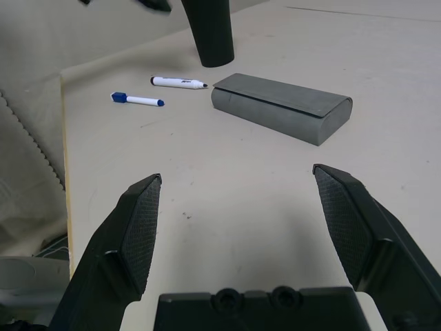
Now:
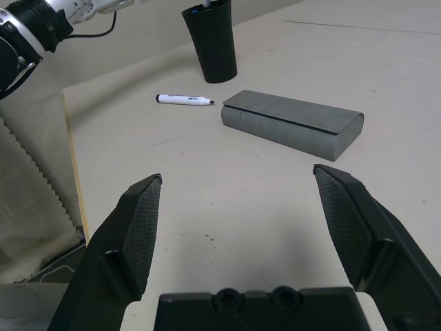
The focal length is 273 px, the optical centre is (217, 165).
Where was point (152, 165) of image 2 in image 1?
[141, 146]
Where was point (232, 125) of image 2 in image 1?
[221, 108]
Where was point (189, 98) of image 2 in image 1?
[183, 81]
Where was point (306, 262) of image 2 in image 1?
[280, 241]
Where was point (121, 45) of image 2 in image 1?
[123, 28]
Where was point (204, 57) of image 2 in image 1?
[200, 40]
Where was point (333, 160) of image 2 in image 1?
[318, 144]
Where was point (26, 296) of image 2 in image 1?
[20, 270]
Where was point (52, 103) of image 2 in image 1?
[53, 86]
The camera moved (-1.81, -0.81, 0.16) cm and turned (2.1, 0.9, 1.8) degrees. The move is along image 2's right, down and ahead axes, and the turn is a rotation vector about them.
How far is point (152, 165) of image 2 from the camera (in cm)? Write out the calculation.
Same point in image 1: (141, 146)
Lens distortion: small
Corrected for the turn = (141, 146) rotated by (-2.1, -0.9, -1.8) degrees = (136, 158)
Disparity in x = 136 - 152 = -16 px
Pixels from centre = 136 - 217 = -81 px
Depth = (focal length * move right - pixels from centre * move ahead) / disparity = (273 * (-1.81) - (-81) * 0.16) / (-16) = (-494.13 - (-12.96)) / (-16) = -481.17 / (-16) = 30.1 cm
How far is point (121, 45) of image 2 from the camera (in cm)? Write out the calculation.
Same point in image 1: (123, 28)
Lens distortion: small
Corrected for the turn = (123, 28) rotated by (-2.1, -0.9, -1.8) degrees = (116, 43)
Disparity in x = 116 - 121 = -5 px, too small to triangulate
Depth by eye: about 88.8 cm
